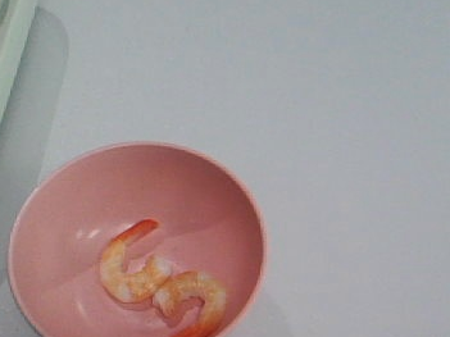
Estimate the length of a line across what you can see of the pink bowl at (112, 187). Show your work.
True span ≈ 13.3 cm
Opposite edges: (9, 255), (264, 255)
Apparent span = 264 − 9 = 255 px
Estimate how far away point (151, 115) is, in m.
0.454
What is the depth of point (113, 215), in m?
0.382
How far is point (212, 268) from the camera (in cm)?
37.3
